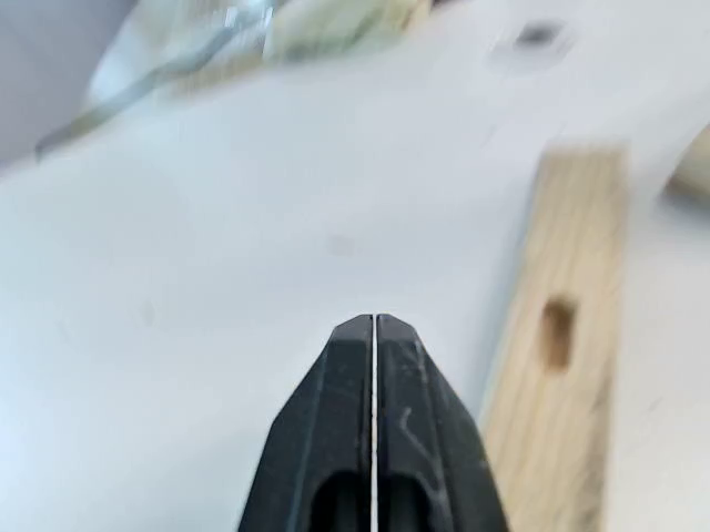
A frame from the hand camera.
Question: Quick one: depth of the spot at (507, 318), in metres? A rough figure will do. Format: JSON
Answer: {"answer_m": 0.14}

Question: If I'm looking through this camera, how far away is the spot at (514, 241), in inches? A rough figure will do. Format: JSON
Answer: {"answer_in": 7}

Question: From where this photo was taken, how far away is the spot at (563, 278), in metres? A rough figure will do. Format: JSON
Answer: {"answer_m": 0.14}

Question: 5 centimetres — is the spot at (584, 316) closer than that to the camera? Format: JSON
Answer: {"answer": false}

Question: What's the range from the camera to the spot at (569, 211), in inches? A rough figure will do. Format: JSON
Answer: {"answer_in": 6}

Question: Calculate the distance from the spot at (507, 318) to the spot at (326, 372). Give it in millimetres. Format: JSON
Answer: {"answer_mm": 99}

